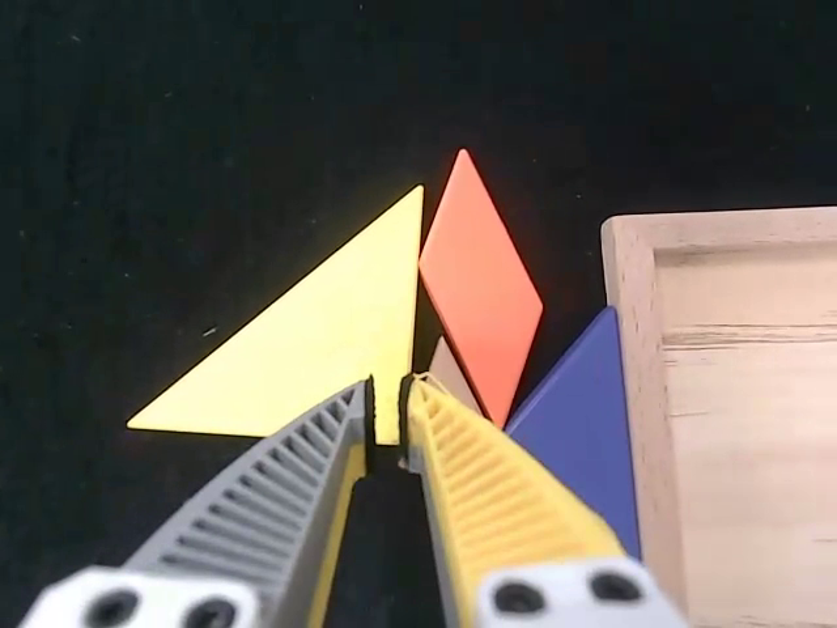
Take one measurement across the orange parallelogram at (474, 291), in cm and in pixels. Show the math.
Actual size ≈ 2.7 cm
Opposite edges: (436, 310), (524, 267)
Size in pixels = √((524 - 436)² + (310 - 267)²) = 98 px
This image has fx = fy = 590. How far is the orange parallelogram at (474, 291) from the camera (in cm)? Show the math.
Distance from the camera = focal length × actual size / size in pixels = 590 × 2.7 / 98 = 16.3 cm
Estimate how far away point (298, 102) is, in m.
0.166
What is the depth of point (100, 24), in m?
0.167
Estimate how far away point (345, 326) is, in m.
0.154
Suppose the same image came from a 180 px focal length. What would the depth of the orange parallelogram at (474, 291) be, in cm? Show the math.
Distance from the camera = focal length × actual size / size in pixels = 180 × 2.7 / 98 = 5.0 cm
